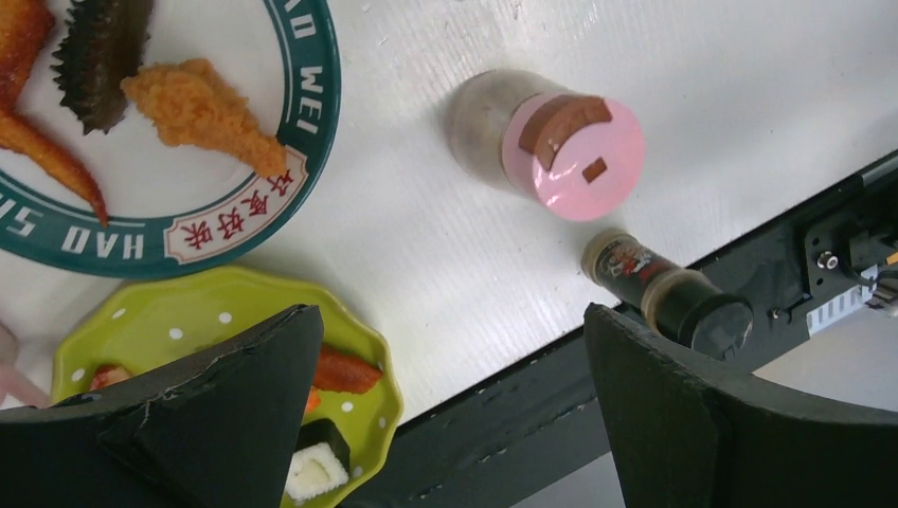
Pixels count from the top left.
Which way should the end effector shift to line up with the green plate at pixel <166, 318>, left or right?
left
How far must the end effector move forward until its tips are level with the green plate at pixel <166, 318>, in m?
0.056
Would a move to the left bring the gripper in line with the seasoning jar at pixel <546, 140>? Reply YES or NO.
NO.
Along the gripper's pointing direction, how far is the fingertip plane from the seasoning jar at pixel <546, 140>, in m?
0.057
